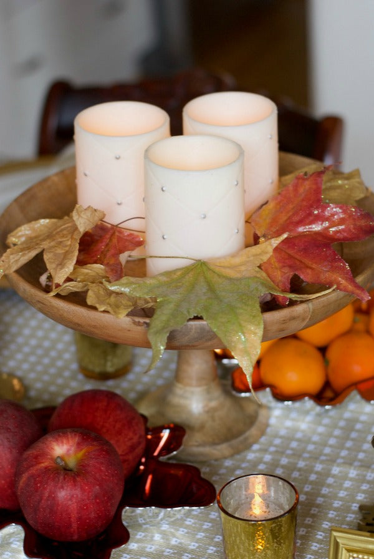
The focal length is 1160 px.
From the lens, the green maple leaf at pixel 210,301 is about eighty-four centimetres away.
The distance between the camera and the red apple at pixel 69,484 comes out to eighty-three centimetres.
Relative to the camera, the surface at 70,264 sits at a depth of eighty-nine centimetres.
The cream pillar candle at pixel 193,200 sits eighty-eight centimetres from the camera.
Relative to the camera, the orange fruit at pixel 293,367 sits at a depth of one hundred two centimetres.
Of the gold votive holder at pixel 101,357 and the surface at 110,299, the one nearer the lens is the surface at 110,299.
